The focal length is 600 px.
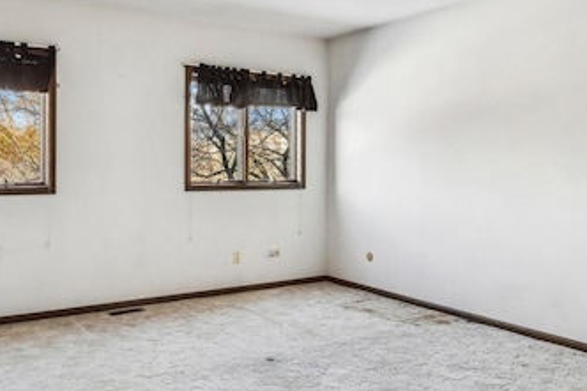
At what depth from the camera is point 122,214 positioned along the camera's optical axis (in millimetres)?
5337

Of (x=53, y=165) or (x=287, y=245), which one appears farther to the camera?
(x=287, y=245)

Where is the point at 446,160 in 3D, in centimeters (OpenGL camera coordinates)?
(135, 31, -548)

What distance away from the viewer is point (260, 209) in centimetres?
630

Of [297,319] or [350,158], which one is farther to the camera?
[350,158]

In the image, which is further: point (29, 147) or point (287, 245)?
point (287, 245)

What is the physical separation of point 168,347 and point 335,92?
3591mm

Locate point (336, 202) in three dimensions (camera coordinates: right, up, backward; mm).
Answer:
(464, -85, -6695)

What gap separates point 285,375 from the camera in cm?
370

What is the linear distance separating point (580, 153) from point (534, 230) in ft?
2.22

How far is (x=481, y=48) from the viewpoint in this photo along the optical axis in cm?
516

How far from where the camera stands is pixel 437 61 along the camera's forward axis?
5.54 metres

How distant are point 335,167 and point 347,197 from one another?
0.39m

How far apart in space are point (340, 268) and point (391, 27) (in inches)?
101

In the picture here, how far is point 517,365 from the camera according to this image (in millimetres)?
4039

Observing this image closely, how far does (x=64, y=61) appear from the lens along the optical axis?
4.97 metres

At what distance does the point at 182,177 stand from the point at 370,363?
2.67 m

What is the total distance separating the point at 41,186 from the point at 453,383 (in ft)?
11.6

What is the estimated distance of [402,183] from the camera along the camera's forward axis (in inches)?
233

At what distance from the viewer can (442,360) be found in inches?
161

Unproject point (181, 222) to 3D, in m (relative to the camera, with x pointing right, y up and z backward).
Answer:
(-1.10, -0.26, -5.73)
